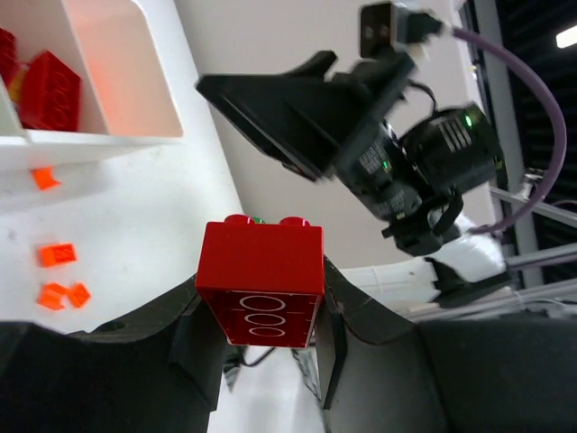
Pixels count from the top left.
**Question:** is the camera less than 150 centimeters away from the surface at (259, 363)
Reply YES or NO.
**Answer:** YES.

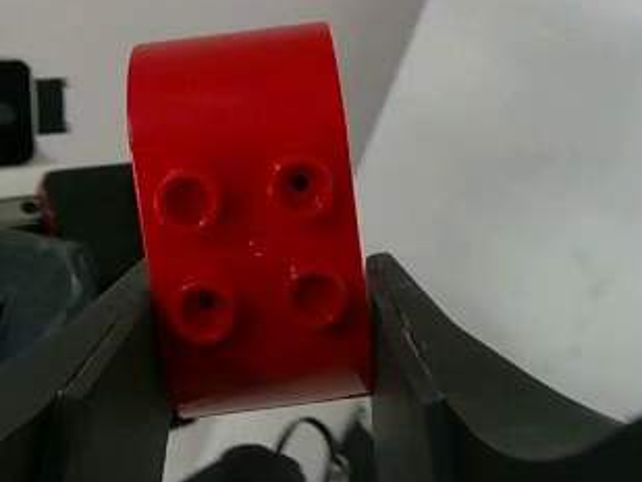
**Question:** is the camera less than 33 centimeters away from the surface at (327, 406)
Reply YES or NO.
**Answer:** NO.

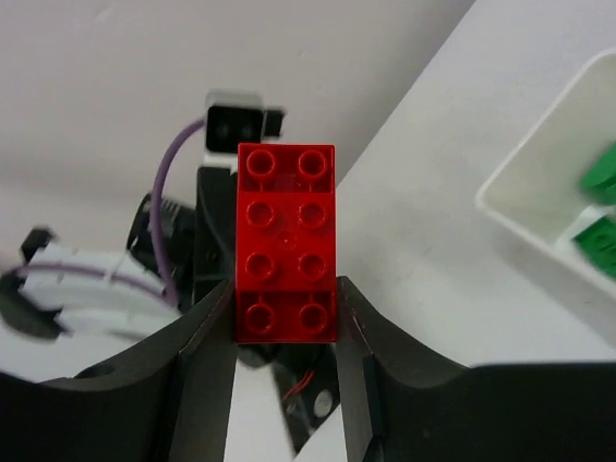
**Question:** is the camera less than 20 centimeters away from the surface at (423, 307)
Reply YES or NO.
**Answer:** NO.

